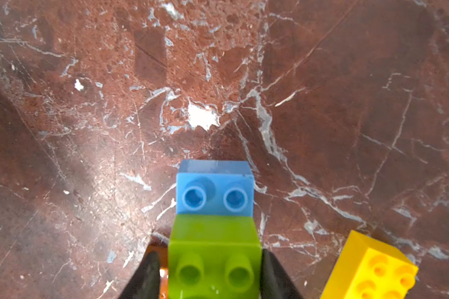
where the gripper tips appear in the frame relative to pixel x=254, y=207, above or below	below
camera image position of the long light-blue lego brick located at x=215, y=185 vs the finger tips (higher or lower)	higher
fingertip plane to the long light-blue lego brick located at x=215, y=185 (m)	0.018
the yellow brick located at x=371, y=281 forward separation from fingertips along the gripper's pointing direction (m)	0.031
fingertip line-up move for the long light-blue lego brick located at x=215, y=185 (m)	0.002 right and 0.019 up
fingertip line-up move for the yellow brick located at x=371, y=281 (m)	0.094 right and 0.058 down
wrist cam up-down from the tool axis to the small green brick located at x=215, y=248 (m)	0.013 up
